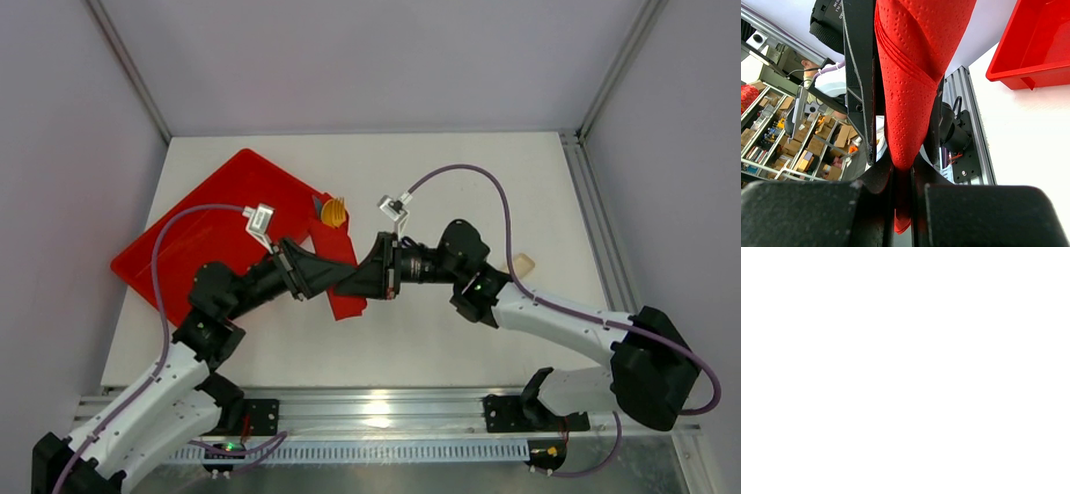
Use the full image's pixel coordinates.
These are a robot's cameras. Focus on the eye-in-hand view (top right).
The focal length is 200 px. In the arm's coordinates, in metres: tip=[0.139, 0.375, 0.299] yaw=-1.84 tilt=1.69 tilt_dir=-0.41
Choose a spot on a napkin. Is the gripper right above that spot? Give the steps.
Napkin: pixel (916, 77)
Going straight down, the gripper lands at: (1066, 245)
Error right in the image ≈ 0.061 m (measured in the arm's xy plane; from this camera angle, the point appears left of the landing spot)
Error up in the image ≈ -0.038 m (measured in the arm's xy plane; from this camera angle, the point appears above the landing spot)
Image right, in the arm's axes = (cos(yaw), sin(yaw)) = (cos(-1.84), sin(-1.84)) = (-0.266, -0.964)
Image up, in the arm's axes = (-sin(yaw), cos(yaw)) = (0.964, -0.266)
Move = error right × image right + error up × image up = 0.061 × (-0.266, -0.964) + (-0.038) × (0.964, -0.266) = (-0.053, -0.049) m
Target = tip + move = (0.139, 0.375) + (-0.053, -0.049) = (0.086, 0.326) m
Length of the move = √((-0.053)² + (-0.049)²) = 0.072 m
Lined up (within 0.02 m)? 0.072 ≥ 0.02, so no
